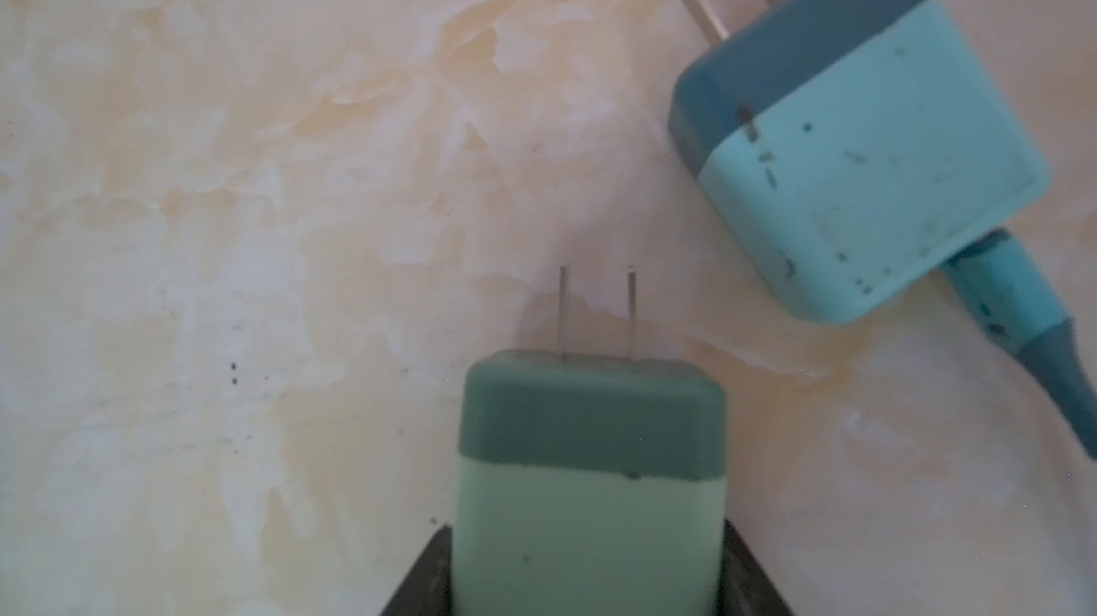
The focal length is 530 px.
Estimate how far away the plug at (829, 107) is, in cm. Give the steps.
Actual size ≈ 4.4 cm
Edges: (765, 12), (935, 266)
Size in the image = sqrt((935 - 765)^2 + (266 - 12)^2) = 306 px
Depth = focal length * actual size / size in the image = 530 * 4.4 / 306 = 7.6 cm
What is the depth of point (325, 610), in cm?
10.7
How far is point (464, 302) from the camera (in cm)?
11.0
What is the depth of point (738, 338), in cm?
10.3
